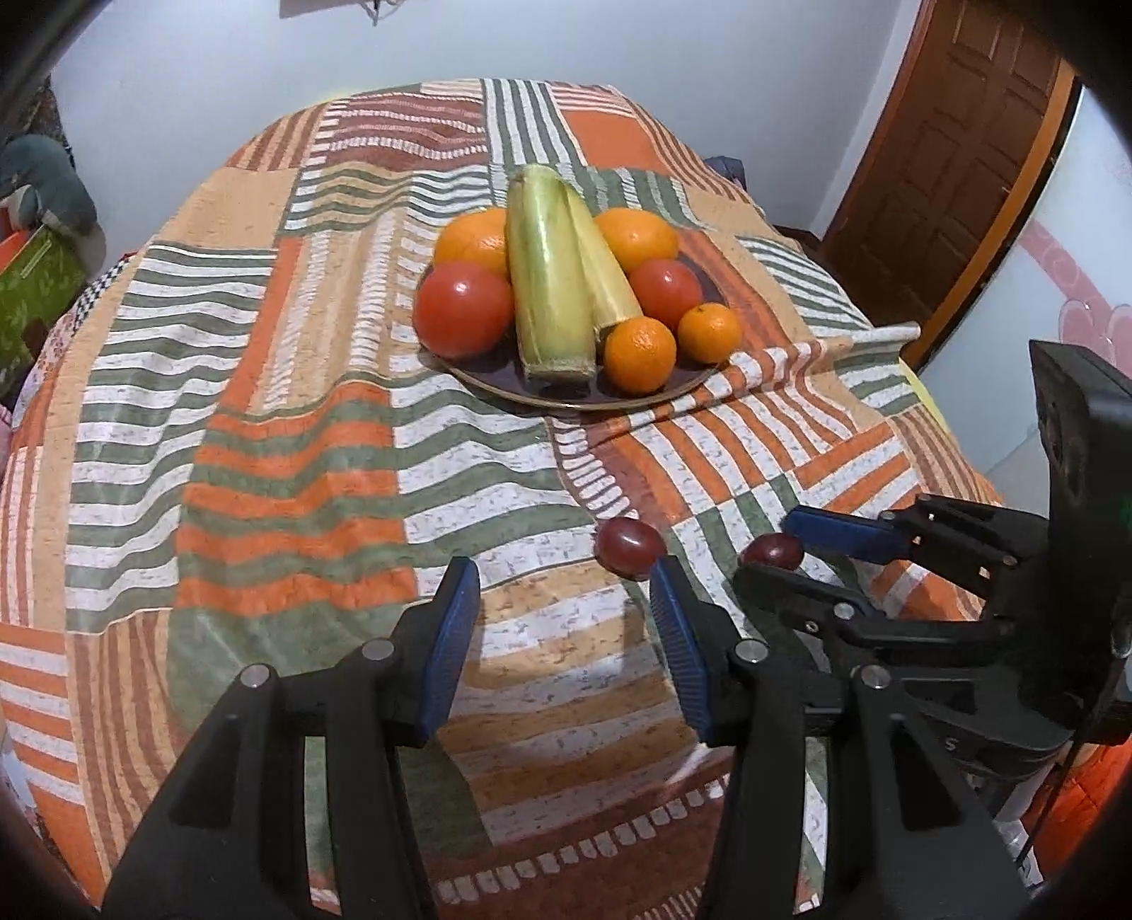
Is the small orange located at (638, 359) small enough across to fit a 20 millimetres opening?
nope
Give me the depth of the dark red blob located at (627, 544). A rough figure will do. Don't use digits.
one hundred fifty-five millimetres
